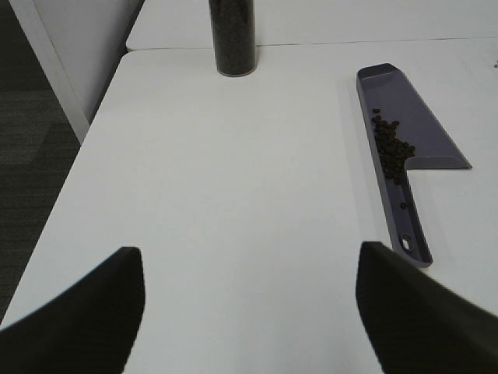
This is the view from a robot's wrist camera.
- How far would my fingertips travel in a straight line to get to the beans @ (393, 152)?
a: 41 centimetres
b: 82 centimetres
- a: 41 centimetres
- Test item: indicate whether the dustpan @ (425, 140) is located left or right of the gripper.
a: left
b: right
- b: right
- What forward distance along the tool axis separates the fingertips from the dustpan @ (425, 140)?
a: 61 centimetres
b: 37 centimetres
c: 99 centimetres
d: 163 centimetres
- b: 37 centimetres
